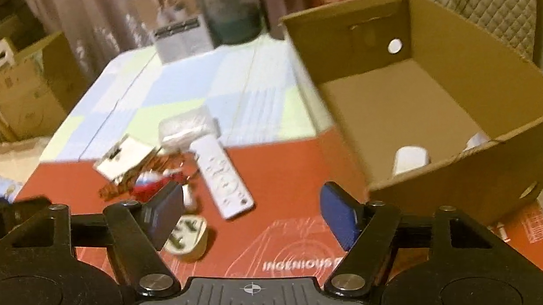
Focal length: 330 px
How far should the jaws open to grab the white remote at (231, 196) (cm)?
4.0 centimeters

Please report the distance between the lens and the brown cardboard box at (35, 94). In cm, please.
116.4 centimeters

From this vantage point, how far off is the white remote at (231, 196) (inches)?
14.8 inches

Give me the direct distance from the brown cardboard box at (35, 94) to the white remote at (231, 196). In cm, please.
120.1 centimeters

